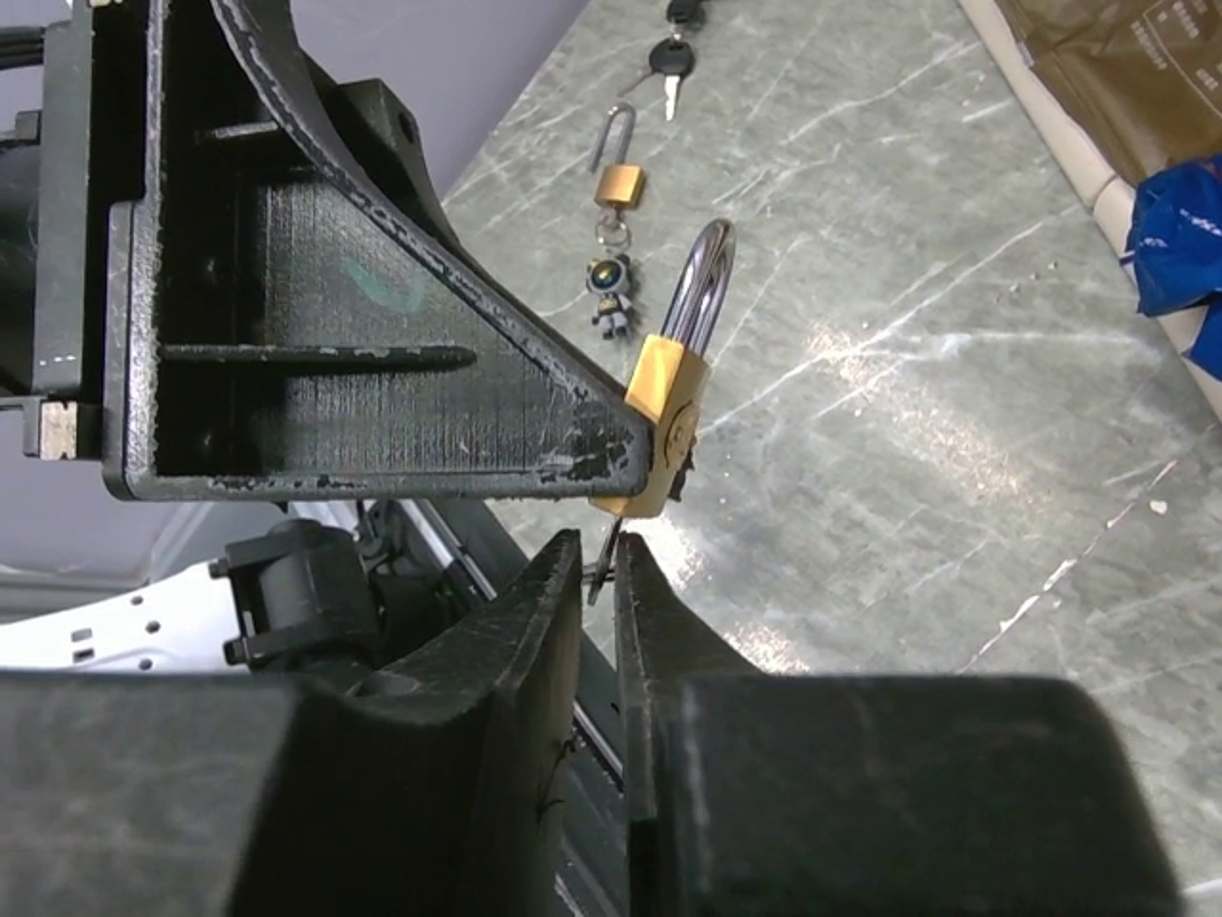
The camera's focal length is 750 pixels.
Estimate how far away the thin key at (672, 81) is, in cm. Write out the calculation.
True span ≈ 5.8 cm
Edges: (672, 39), (672, 119)
Span in pixels = 119 − 39 = 80 px
Depth = focal length × true span / span in pixels = 750 × 5.8 / 80 = 54.4 cm
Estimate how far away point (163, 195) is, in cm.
12.0
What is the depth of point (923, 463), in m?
0.386
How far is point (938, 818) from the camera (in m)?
0.030
